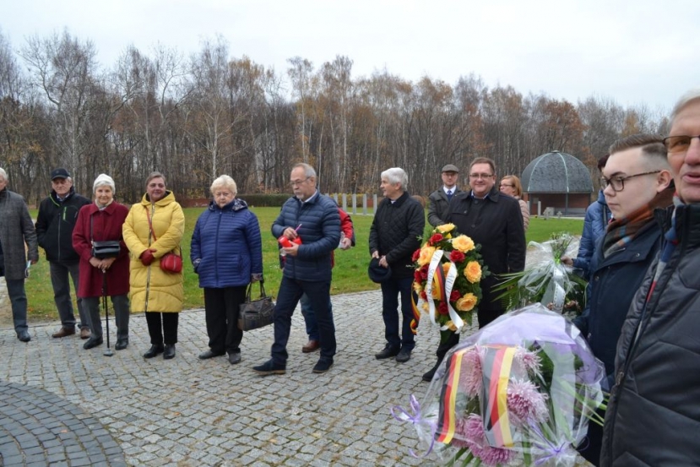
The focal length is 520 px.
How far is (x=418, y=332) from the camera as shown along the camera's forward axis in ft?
23.1

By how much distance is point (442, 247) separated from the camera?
14.5 feet

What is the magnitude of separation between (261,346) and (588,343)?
4.90 meters

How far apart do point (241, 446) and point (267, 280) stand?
716cm

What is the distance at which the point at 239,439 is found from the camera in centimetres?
407

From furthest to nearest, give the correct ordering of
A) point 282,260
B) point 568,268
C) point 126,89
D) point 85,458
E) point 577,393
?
point 126,89 > point 282,260 > point 85,458 > point 568,268 > point 577,393

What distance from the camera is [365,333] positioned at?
716 centimetres

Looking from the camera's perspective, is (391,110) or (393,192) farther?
(391,110)

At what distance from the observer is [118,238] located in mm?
6434

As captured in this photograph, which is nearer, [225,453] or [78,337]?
[225,453]

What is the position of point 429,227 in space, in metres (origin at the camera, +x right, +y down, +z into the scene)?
(0.76, -0.06, 4.97)

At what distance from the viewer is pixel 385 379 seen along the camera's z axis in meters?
5.35

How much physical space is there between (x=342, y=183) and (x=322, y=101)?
340 inches

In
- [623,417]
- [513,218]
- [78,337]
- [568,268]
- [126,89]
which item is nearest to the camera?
[623,417]

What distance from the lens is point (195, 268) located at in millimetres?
6059

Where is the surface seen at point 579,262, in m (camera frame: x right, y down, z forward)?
(1.41, 0.18, 3.19)

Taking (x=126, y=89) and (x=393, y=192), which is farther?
(x=126, y=89)

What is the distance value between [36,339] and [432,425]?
22.0 feet

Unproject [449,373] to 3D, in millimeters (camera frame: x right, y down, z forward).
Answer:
(391, 550, 2033)

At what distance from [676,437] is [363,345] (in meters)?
5.47

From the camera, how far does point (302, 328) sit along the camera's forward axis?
7.57m

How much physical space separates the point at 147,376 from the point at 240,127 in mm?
47786

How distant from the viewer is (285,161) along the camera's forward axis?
191ft
